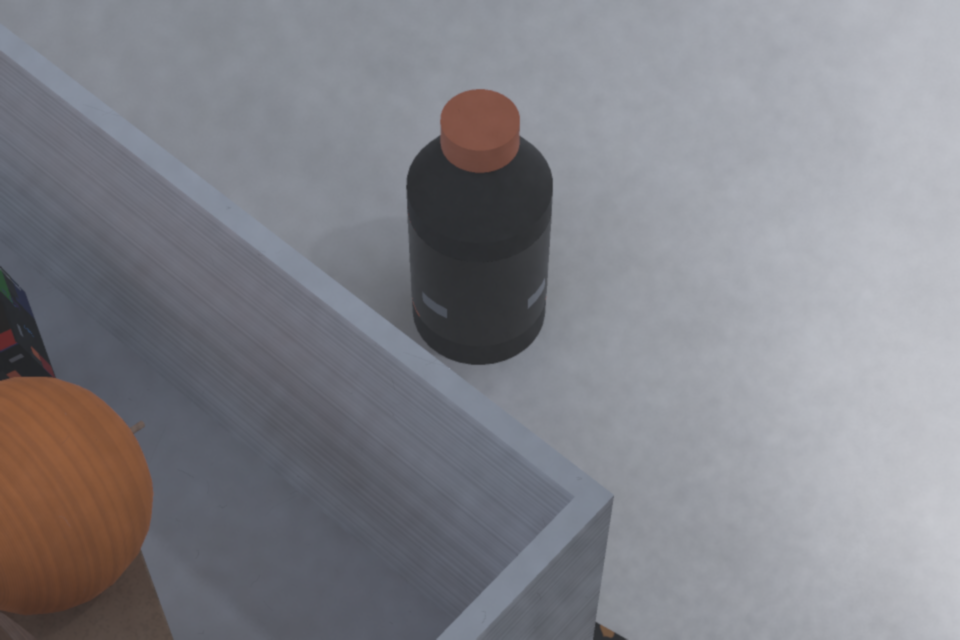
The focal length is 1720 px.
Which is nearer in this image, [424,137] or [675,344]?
[675,344]

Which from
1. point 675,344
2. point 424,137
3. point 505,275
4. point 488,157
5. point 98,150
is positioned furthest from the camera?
point 424,137

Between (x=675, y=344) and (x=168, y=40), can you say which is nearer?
(x=675, y=344)

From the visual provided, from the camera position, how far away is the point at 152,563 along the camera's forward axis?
2.219 ft

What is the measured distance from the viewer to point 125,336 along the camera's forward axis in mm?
723

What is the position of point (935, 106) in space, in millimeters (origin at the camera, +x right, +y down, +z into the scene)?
(216, -101, 815)

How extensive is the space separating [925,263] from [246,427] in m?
0.31

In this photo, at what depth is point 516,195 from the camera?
2.156ft

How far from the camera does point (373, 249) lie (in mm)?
767

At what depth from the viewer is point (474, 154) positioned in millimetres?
638

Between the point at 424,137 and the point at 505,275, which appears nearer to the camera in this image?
the point at 505,275

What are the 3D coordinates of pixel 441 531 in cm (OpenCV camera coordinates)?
(-1.4, 7.5, 60.6)

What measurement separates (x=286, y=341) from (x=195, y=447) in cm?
13.3

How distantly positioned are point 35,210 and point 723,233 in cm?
29.9

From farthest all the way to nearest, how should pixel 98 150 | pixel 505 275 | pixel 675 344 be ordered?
pixel 675 344, pixel 505 275, pixel 98 150

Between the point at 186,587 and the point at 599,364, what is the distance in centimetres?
19.7

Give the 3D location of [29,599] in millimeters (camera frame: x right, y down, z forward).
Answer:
(-141, 88, 540)

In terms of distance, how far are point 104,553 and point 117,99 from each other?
331 millimetres

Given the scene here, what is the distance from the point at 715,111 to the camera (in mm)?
812

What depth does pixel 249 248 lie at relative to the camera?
1.833 ft

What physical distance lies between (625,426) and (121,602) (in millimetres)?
233

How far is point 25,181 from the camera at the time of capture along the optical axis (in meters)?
0.68

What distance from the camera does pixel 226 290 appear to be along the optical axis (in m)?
0.60
